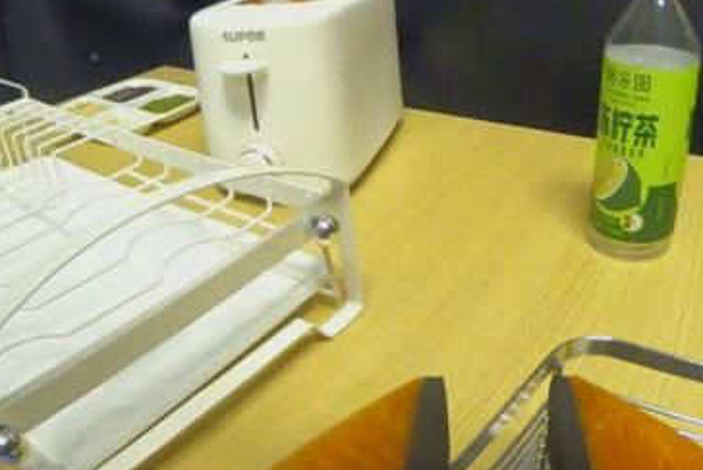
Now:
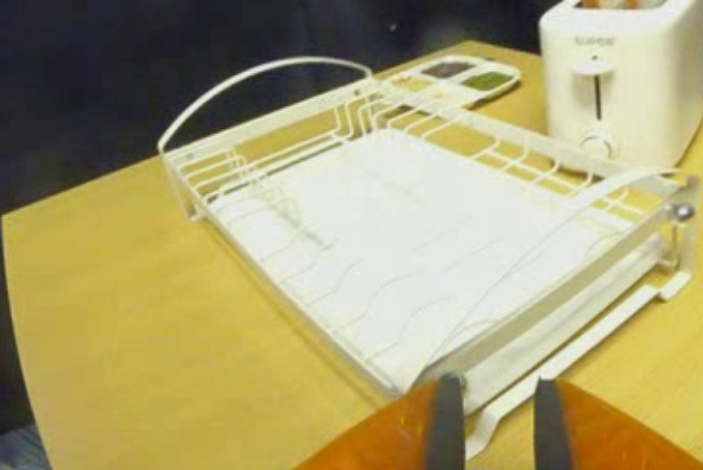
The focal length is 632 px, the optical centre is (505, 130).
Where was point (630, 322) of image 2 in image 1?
[281, 364]
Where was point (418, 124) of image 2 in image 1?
[84, 151]
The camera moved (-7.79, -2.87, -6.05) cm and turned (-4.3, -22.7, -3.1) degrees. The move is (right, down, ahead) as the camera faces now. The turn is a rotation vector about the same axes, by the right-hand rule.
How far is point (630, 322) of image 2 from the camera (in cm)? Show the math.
Match in image 1: (281, 364)
Lens distortion: too large to triangulate
Depth by eye: about 38.9 cm
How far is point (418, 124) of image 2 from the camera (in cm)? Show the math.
Match in image 1: (84, 151)
Lens distortion: too large to triangulate
Depth by eye: about 67.8 cm
